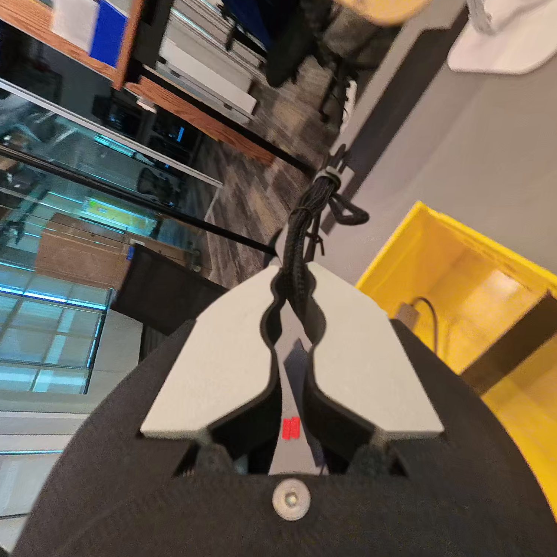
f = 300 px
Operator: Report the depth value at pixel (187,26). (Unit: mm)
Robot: 3564mm.
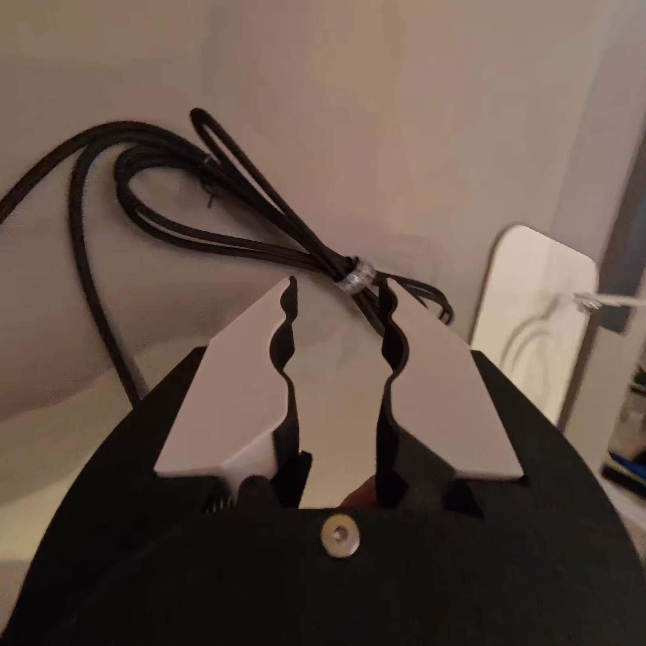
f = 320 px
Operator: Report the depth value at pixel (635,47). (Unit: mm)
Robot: 275mm.
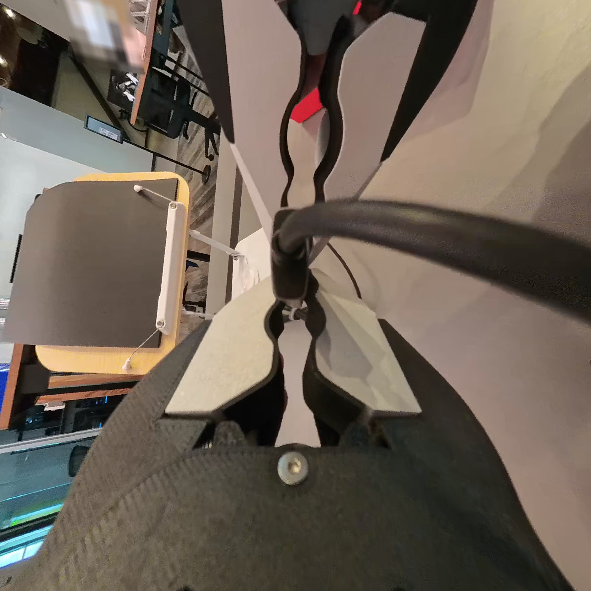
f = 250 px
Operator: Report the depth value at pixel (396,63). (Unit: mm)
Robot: 86mm.
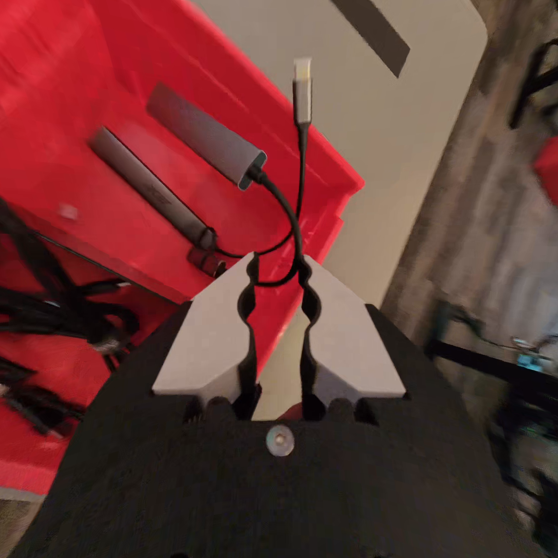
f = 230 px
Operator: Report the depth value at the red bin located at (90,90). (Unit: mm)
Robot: 174mm.
